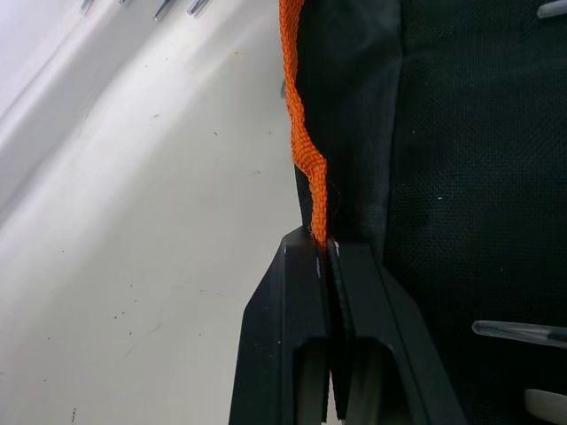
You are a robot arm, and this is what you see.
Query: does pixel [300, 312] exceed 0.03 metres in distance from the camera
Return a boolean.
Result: True
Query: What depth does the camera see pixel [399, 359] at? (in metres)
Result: It's 0.057 metres away.
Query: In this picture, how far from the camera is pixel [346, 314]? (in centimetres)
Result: Its depth is about 6.4 centimetres.
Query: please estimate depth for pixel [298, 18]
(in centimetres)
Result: It's 11.3 centimetres away.
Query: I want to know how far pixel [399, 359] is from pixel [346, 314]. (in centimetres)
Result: ~1.1 centimetres
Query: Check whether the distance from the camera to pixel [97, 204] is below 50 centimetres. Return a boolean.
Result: True
